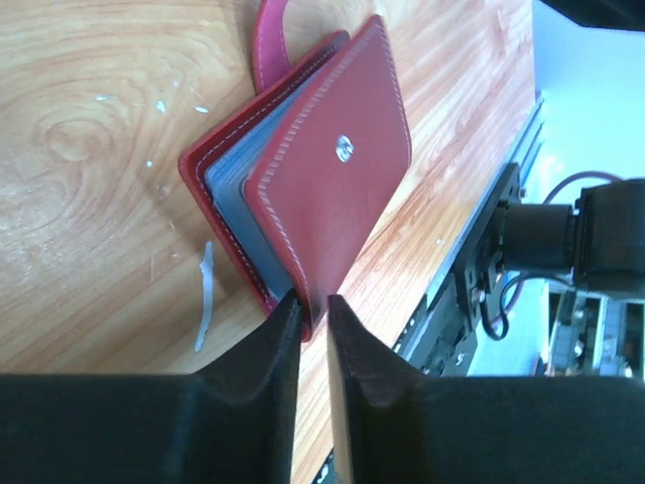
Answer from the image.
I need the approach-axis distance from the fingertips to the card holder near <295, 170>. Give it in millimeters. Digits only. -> 19
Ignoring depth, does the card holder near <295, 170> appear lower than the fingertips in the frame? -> No.
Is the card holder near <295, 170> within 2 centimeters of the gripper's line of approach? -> No.
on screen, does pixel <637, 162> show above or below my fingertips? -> Above.
